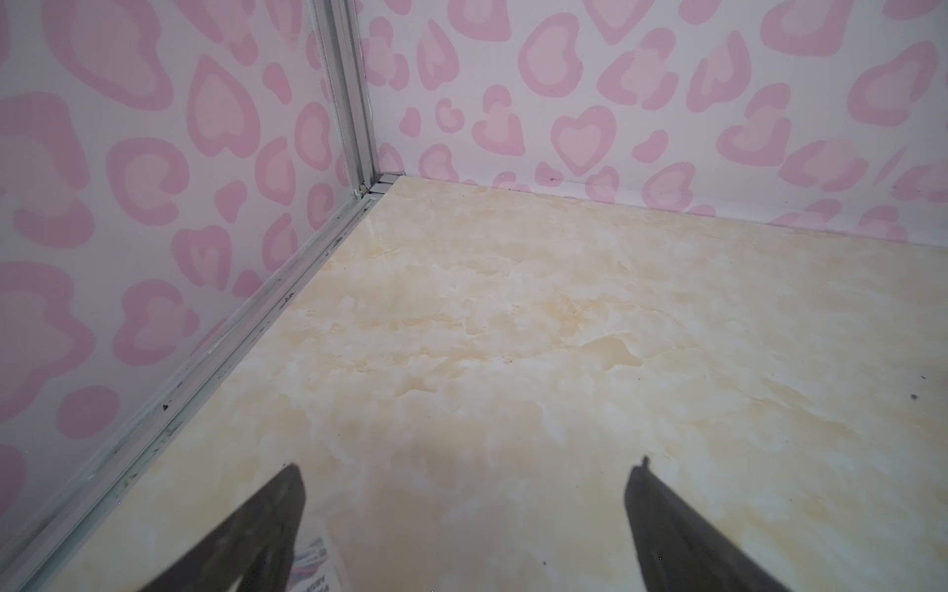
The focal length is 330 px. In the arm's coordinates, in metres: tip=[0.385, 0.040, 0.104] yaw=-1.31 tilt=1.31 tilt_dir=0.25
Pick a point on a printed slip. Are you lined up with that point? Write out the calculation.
Printed slip: pixel (312, 559)
Going straight down, the gripper lands at: (457, 570)
Offset right in the image: about -0.065 m
Offset up in the image: about 0.003 m
Image right, in the arm's axes = (cos(yaw), sin(yaw)) = (cos(-1.31), sin(-1.31)) = (0.258, -0.966)
Image up, in the arm's axes = (-sin(yaw), cos(yaw)) = (0.966, 0.258)
Move = offset right * image right + offset up * image up = -0.065 * (0.258, -0.966) + 0.003 * (0.966, 0.258) = (-0.014, 0.064) m
New position = tip + move = (0.385, 0.040) + (-0.014, 0.064) = (0.371, 0.104) m
Length of the move = sqrt((-0.014)^2 + 0.064^2) = 0.066 m
Lined up (within 0.02 m)? 0.066 >= 0.02, so no
